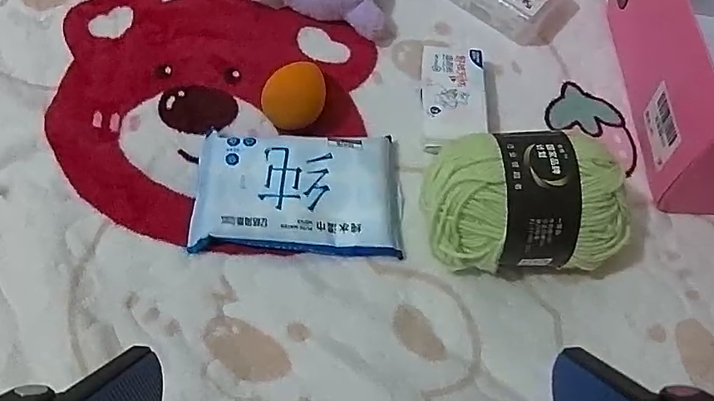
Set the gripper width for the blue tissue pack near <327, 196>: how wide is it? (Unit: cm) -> 7.0 cm
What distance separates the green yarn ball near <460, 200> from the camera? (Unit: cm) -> 32.0 cm
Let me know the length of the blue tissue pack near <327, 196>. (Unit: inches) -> 4.7 in
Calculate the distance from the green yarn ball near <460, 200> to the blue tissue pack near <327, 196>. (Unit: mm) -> 86 mm
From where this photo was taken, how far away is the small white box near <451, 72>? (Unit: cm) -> 41.2 cm
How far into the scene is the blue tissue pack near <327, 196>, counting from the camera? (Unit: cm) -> 36.7 cm
